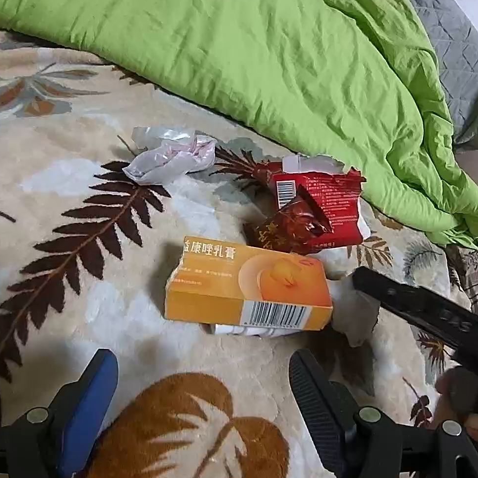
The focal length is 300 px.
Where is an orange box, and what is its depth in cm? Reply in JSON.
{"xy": [248, 289], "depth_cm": 18.1}
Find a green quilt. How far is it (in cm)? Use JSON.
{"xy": [256, 46], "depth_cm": 34.5}
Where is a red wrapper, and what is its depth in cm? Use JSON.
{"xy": [320, 206], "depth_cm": 24.5}
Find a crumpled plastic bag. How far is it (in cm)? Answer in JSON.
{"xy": [170, 156], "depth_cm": 20.9}
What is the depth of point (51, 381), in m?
0.136
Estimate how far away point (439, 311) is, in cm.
14.0
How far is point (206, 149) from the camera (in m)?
0.257
